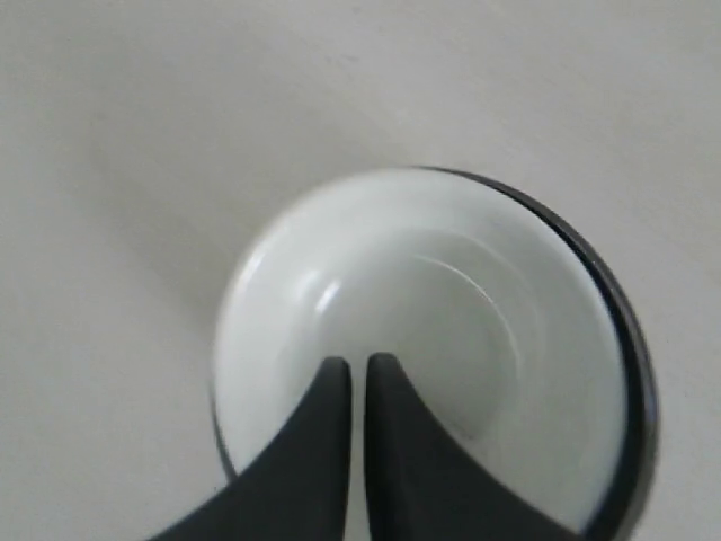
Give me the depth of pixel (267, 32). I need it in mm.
That's 319 millimetres.
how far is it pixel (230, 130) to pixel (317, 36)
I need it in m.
I get 0.071 metres.
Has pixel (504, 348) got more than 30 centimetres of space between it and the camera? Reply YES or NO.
NO
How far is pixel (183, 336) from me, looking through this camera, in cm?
Pixel (183, 336) sits about 28.2 centimetres away.
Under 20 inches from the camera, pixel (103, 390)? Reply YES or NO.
YES
